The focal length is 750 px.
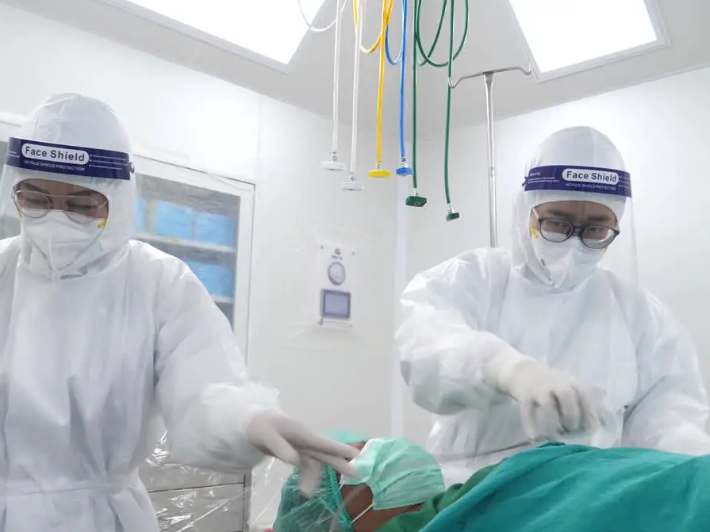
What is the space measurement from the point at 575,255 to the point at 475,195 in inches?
68.9

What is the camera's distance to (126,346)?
1.26 metres

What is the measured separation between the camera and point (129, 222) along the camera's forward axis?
52.5 inches

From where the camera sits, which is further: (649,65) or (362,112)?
(362,112)

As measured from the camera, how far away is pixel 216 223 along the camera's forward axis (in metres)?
2.77

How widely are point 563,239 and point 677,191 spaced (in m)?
1.40

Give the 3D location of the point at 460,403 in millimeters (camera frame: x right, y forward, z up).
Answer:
(171, 1216, -224)

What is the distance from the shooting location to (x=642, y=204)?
2.68 meters

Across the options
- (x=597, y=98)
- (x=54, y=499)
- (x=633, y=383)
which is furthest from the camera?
(x=597, y=98)

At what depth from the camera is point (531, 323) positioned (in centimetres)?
147

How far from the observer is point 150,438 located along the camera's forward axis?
1.31 m

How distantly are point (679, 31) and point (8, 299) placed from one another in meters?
2.26

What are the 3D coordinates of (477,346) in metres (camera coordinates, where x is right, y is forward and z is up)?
(0.19, 1.18, -0.13)

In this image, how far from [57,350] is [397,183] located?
2369mm

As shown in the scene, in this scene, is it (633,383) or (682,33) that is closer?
(633,383)

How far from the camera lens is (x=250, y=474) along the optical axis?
91.9 inches

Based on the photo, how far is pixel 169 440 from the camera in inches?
45.3

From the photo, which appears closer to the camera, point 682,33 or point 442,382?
point 442,382

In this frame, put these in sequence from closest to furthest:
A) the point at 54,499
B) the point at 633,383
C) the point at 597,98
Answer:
1. the point at 54,499
2. the point at 633,383
3. the point at 597,98

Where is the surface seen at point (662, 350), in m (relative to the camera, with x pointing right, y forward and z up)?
(0.59, 1.43, -0.16)

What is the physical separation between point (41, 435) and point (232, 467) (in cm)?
34

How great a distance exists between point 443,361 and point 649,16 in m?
1.88

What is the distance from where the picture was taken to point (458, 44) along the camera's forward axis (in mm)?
2944
